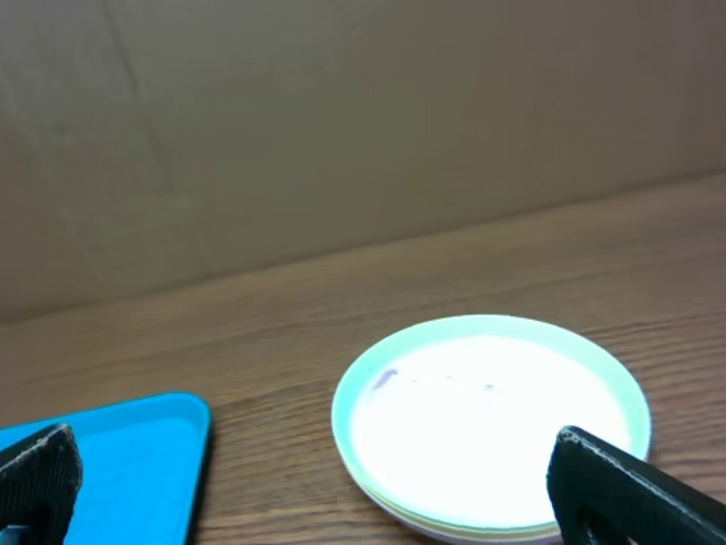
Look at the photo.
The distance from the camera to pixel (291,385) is 40.8 centimetres.
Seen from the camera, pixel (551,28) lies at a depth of 53.1 centimetres.
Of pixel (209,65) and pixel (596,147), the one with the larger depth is pixel (596,147).
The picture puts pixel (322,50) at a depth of 52.2 centimetres.
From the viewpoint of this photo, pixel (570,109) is 57.5 centimetres away.
